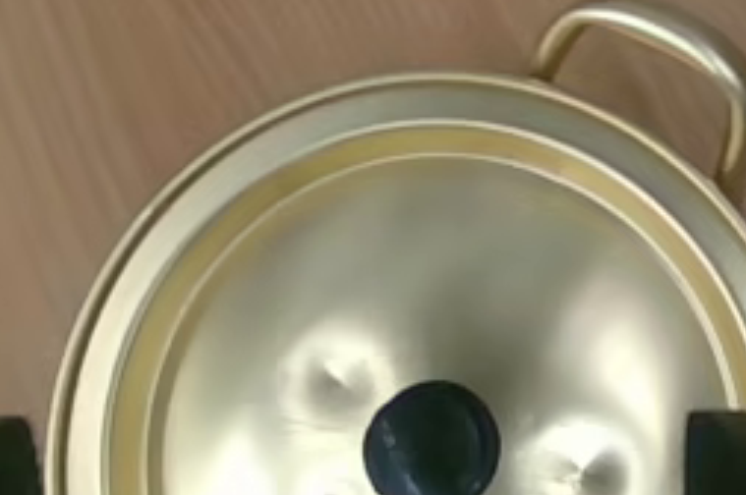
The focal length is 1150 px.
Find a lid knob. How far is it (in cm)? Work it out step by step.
Location: (429, 449)
Endpoints: (364, 447), (499, 447)
Size in the image = 499 − 364 = 135 px
Real size ≈ 2.9 cm
Depth = focal length × real size ÷ size in the image = 1150 × 2.9 ÷ 135 = 24.7 cm
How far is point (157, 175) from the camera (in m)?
0.345
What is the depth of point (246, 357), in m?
0.267
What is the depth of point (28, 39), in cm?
35.9
